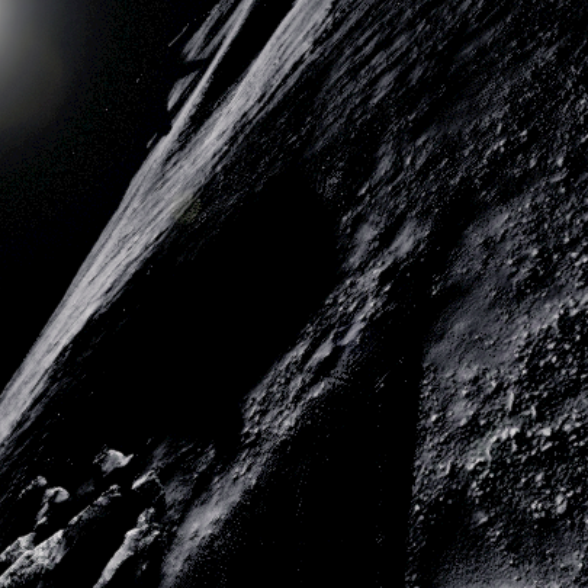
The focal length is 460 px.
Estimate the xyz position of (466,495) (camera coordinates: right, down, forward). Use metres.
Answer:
(1.66, 1.95, 4.86)

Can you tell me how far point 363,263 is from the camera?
7980mm

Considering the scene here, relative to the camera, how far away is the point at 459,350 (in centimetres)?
572

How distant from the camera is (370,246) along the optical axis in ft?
26.3

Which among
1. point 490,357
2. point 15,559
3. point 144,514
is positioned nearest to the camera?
point 490,357

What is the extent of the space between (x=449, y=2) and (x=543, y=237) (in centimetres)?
701

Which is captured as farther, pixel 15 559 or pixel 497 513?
pixel 15 559

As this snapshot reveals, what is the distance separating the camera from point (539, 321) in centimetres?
518

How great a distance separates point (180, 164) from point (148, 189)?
352 centimetres

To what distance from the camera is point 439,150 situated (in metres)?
7.73

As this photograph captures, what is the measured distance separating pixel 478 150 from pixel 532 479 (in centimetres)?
466

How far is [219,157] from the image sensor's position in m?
16.6

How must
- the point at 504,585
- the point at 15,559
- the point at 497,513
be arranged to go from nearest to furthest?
the point at 504,585 < the point at 497,513 < the point at 15,559

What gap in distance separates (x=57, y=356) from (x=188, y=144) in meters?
14.4

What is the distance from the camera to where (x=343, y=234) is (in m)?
8.85

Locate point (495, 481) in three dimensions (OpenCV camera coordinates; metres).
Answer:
(1.89, 1.76, 4.73)

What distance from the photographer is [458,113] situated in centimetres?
779

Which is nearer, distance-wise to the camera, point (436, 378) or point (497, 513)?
point (497, 513)

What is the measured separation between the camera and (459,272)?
6.29m

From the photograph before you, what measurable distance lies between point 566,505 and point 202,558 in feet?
15.5

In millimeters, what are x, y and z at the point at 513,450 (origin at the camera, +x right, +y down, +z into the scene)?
(2064, 1475, 4749)

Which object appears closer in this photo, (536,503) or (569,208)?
(536,503)

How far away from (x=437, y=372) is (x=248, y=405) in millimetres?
3529
